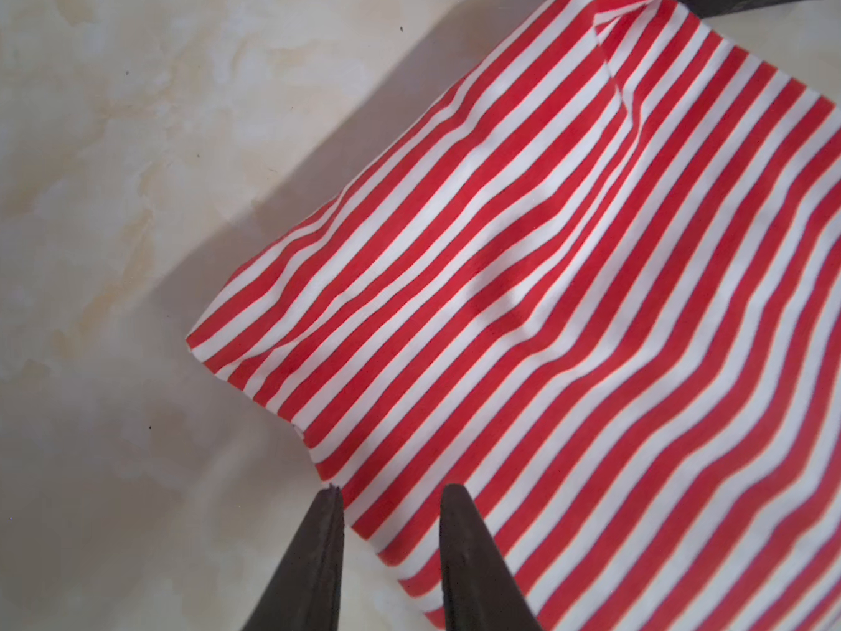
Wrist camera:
Lining my fingers up with the striped cloth at pixel <627, 307> takes a sideways move of 8.1 cm to the right.
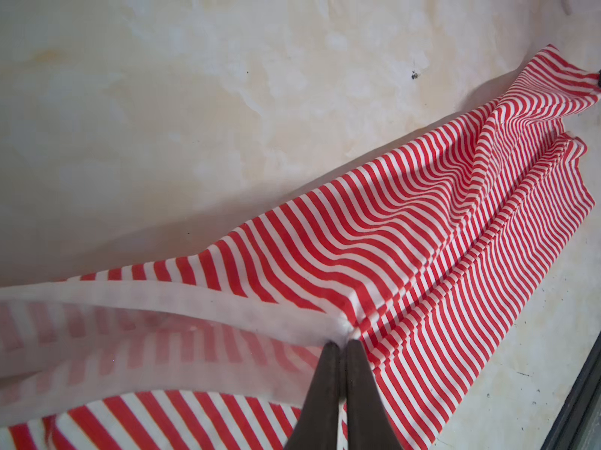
Lining my fingers up with the fabric at pixel <415, 250> takes a sideways move of 5.4 cm to the right.
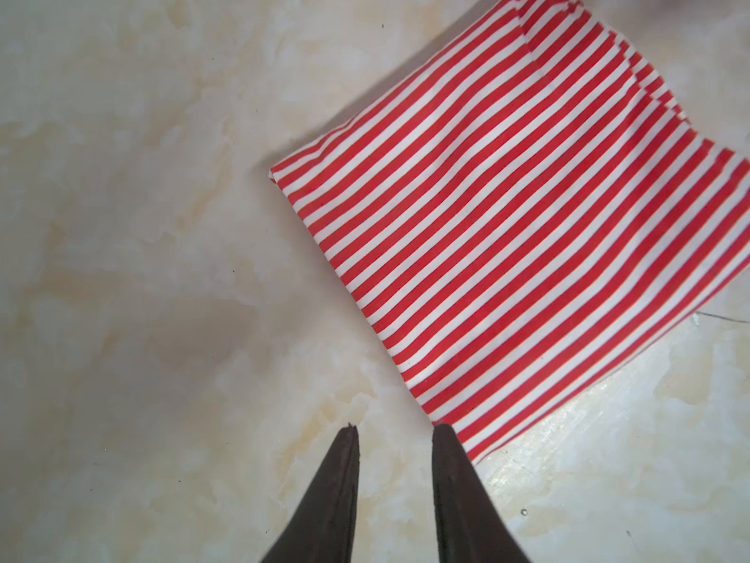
Lining my fingers up with the striped cloth at pixel <527, 217> takes a sideways move of 7.6 cm to the right.
